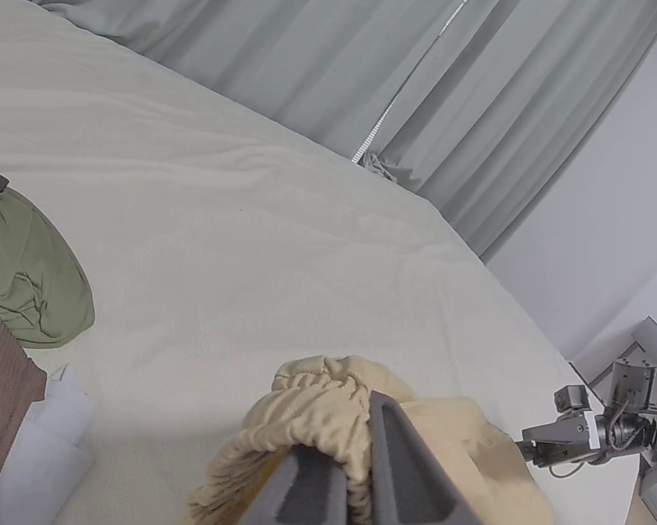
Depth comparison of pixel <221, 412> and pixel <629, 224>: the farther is pixel <629, 224>.
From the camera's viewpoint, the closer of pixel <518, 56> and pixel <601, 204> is pixel <518, 56>.
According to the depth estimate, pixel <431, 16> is 100.5 cm from the camera.
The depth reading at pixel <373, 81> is 115.3 cm.
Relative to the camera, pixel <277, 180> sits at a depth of 71.2 cm.
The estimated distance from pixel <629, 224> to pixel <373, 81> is 183.2 cm.
